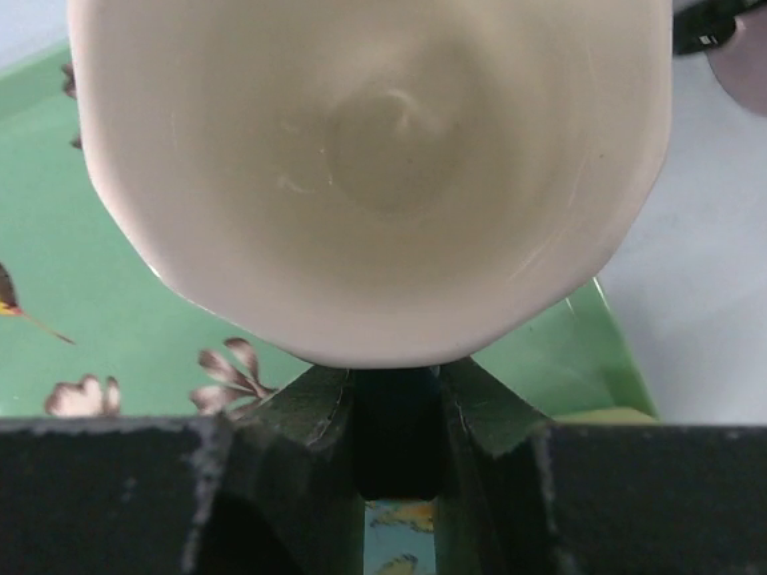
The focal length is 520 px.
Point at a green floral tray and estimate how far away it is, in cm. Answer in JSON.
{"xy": [52, 260], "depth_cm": 22.5}
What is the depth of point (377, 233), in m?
0.101
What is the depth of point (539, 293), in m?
0.078
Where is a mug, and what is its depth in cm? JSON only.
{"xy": [374, 153], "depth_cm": 10.9}
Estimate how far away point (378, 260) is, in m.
0.093
